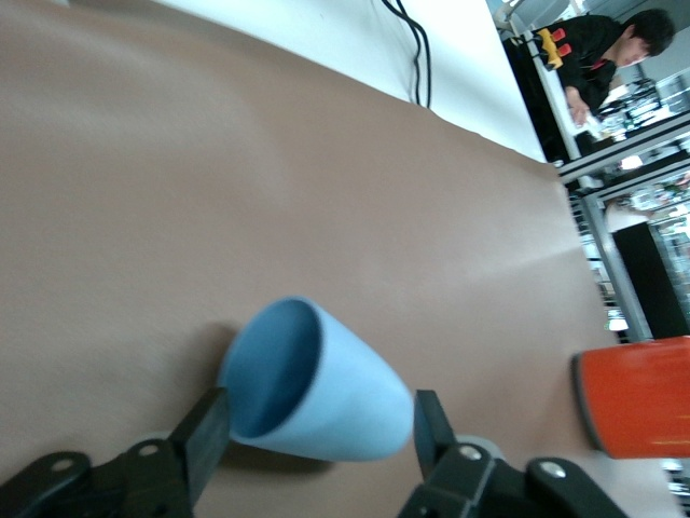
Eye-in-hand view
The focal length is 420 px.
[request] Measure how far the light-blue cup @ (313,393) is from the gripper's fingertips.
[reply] approximately 0.6 in
